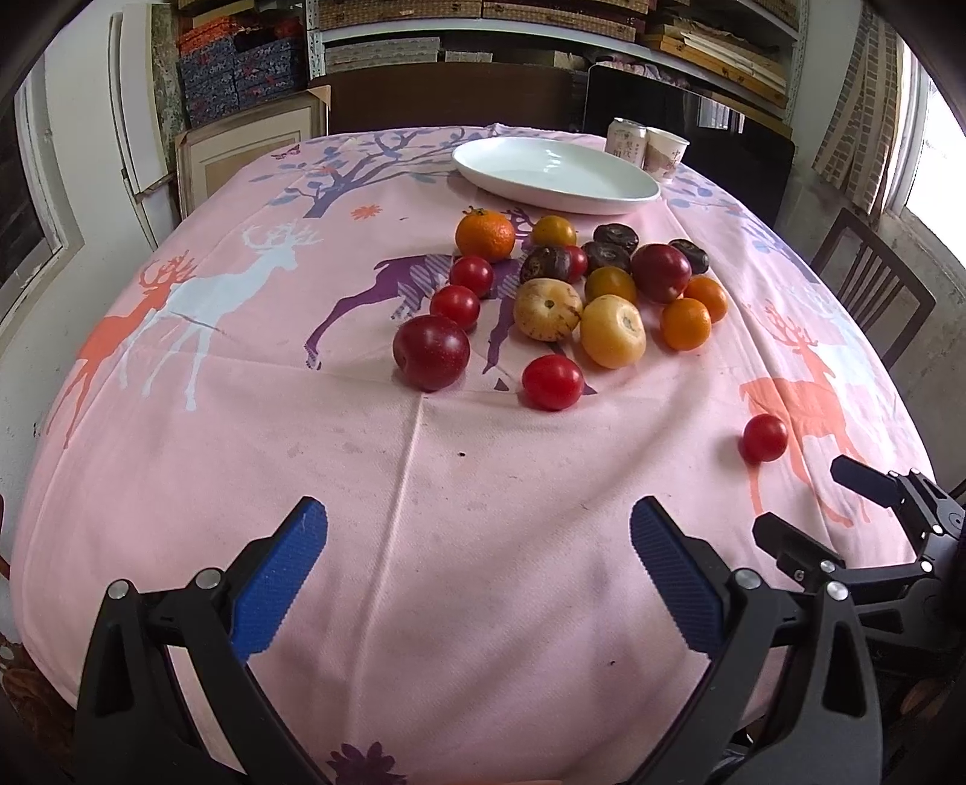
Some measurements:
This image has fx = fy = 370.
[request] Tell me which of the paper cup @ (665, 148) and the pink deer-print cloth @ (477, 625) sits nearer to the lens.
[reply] pink deer-print cloth
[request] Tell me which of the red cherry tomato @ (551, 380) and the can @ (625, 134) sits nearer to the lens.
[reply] red cherry tomato
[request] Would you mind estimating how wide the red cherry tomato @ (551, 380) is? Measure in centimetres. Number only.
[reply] 3.0
